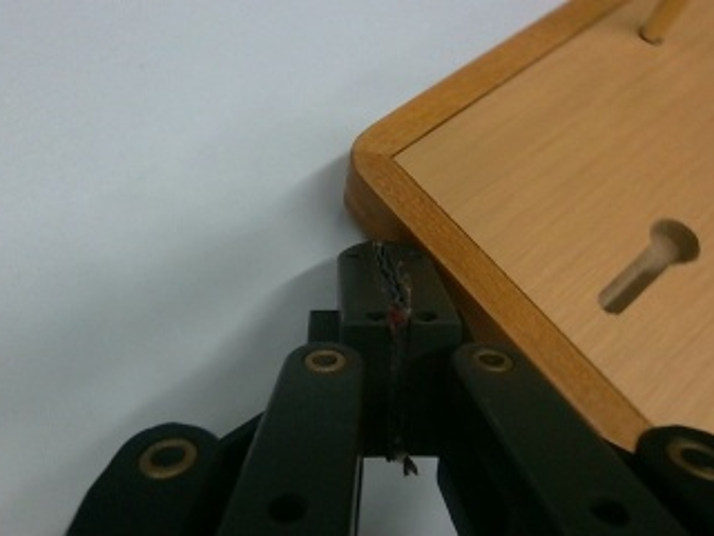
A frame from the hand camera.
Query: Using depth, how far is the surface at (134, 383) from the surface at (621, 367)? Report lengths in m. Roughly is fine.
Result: approx. 0.11 meters
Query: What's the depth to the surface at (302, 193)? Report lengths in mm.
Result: approx. 125 millimeters
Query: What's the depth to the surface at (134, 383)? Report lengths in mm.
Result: approx. 103 millimeters
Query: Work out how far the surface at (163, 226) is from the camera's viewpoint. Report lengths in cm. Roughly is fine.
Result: approx. 12 centimeters
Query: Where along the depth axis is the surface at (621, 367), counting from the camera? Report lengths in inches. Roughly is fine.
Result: approx. 4 inches
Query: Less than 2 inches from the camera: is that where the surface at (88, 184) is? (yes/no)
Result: no
